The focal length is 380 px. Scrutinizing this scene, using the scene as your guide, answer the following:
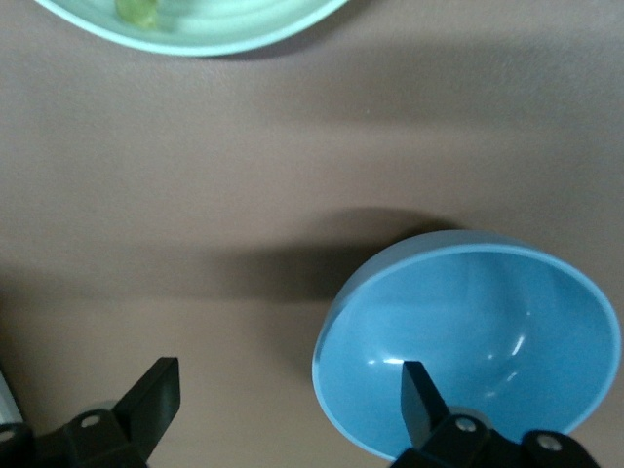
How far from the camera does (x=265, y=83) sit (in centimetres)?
17.3

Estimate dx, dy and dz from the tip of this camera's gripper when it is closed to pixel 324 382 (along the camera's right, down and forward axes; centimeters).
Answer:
(1.5, 0.9, 2.2)

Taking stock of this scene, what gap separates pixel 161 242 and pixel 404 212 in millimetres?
135

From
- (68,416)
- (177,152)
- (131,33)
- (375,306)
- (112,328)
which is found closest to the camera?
(131,33)

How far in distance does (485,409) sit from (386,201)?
13.0 centimetres

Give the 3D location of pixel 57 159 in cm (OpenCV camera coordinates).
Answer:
(-13.4, -4.1, 19.4)

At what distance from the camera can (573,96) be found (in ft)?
0.556

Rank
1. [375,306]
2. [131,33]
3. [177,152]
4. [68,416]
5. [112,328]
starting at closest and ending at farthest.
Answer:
[131,33], [177,152], [375,306], [112,328], [68,416]

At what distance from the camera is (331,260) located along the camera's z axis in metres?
0.213

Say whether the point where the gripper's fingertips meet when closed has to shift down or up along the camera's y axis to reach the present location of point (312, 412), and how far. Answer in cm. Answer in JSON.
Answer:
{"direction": "down", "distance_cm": 6.2}

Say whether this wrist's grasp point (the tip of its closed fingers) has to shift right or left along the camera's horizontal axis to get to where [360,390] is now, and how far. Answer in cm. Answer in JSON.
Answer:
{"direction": "right", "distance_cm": 3.6}

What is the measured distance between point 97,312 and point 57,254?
4.3 centimetres

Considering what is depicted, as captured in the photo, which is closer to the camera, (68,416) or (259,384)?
(259,384)

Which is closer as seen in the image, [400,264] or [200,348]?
[400,264]

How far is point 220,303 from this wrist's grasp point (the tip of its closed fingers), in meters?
0.083

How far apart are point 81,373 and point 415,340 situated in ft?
0.750

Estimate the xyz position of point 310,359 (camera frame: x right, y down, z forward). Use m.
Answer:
(-0.003, 0.079, 0.246)

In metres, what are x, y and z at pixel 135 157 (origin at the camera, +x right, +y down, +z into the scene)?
(-0.092, -0.041, 0.192)

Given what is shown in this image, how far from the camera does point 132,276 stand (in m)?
0.224

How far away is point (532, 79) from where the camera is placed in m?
0.167

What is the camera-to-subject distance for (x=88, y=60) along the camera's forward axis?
0.568 ft

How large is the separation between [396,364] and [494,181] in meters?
0.118

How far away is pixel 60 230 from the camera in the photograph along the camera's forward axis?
213 mm

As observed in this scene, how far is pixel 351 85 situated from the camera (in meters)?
0.172

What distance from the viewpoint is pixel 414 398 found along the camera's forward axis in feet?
0.424

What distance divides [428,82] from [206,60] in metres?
0.101

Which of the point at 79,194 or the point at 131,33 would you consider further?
the point at 79,194
